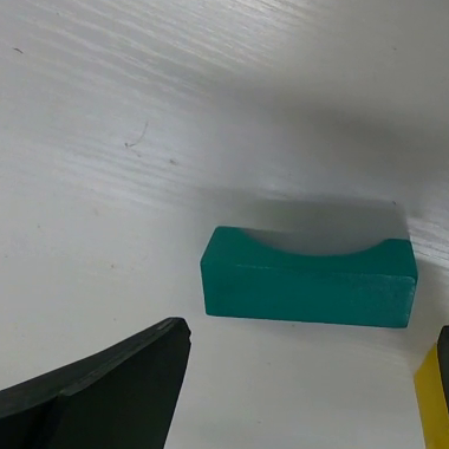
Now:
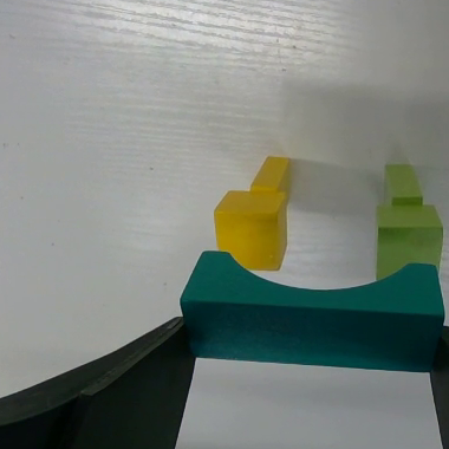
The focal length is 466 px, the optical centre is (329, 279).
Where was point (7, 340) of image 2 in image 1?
hidden
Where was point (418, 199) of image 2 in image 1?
out of view
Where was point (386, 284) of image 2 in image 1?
moved
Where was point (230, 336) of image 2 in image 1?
moved
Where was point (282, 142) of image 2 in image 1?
out of view
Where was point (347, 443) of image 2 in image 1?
out of view
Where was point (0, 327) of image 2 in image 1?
hidden
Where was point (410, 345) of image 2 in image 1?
moved
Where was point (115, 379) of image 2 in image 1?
on the gripper
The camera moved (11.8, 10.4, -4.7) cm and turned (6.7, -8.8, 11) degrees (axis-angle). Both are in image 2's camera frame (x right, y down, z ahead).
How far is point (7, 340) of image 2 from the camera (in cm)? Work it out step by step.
Same point in image 1: hidden, so can't triangulate
Depth ≈ 31.1 cm
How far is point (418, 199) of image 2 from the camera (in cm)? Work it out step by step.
Same point in image 1: out of view, so can't triangulate
Depth ≈ 19.7 cm
